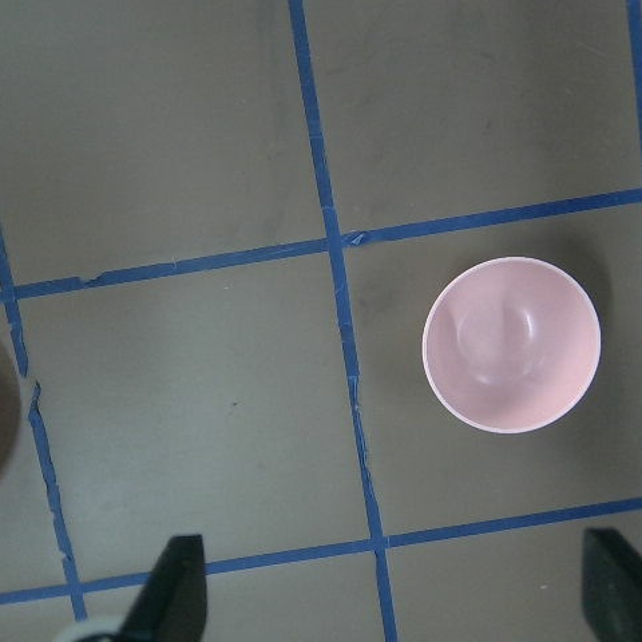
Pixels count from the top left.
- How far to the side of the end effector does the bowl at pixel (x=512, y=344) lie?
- Best guess: 11.2 cm to the right.
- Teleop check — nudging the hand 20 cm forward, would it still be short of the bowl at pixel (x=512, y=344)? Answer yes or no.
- yes
